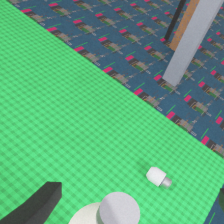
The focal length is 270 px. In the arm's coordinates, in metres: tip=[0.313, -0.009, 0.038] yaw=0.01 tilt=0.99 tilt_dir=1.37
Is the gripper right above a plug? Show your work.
Plug: at (158, 178)
Spot straight below the gripper: (120, 223)
Offset right in the picture ≈ 0.087 m
Offset up in the picture ≈ 0.145 m
Picture right, in the arm's axes = (cos(yaw), sin(yaw)) = (cos(0.01), sin(0.01)) = (1.000, 0.010)
Picture up, in the arm's axes = (-sin(yaw), cos(yaw)) = (-0.010, 1.000)
Move = offset right · picture right + offset up · picture up = 0.087 · (1.000, 0.010) + 0.145 · (-0.010, 1.000) = (0.086, 0.146) m
New position = tip + move = (0.313, -0.009) + (0.086, 0.146) = (0.399, 0.137) m
Distance to move = √(0.086² + 0.146²) = 0.169 m
Lined up (within 0.02 m)? 0.169 ≥ 0.02, so no
